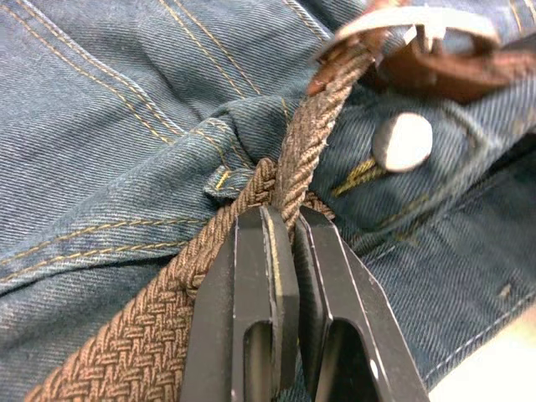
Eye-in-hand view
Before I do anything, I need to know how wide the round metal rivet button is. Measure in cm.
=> 1.7
